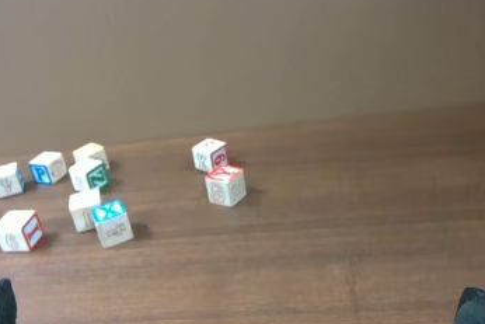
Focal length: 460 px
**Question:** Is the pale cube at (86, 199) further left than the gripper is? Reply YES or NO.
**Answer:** YES

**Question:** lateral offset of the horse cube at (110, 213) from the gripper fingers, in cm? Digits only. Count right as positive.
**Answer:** -11.9

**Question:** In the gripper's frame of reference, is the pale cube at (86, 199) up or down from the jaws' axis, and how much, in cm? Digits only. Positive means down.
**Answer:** 17.4

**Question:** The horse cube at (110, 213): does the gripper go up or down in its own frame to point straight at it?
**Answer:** down

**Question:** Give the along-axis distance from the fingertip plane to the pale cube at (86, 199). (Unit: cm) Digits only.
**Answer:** 32.2

